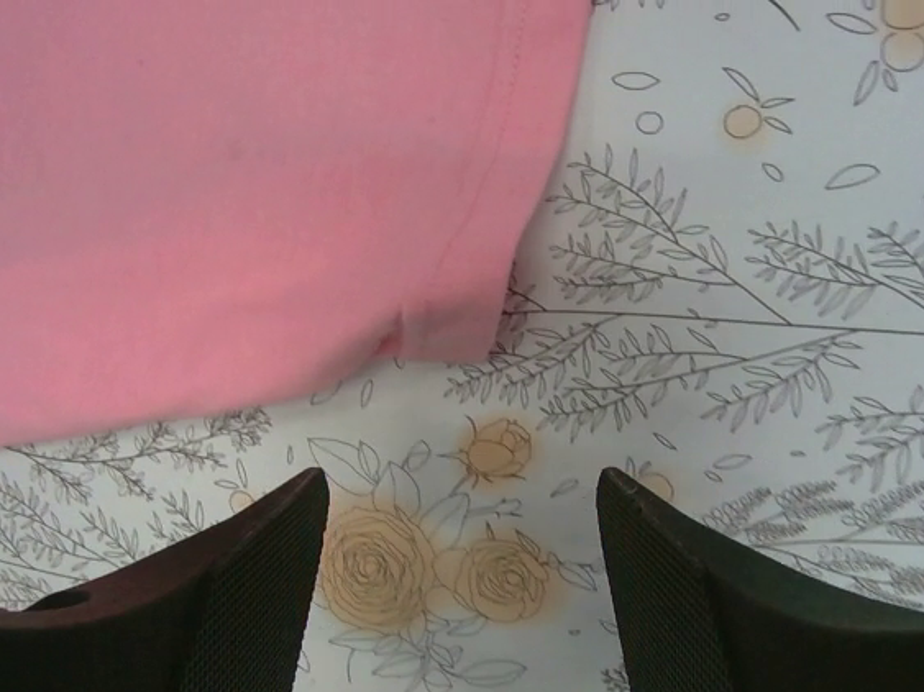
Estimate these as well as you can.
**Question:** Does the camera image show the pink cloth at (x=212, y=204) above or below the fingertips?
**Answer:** Above.

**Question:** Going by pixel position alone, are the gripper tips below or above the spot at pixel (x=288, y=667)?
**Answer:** Above.

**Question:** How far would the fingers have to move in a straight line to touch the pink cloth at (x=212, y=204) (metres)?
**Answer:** 0.121 m.

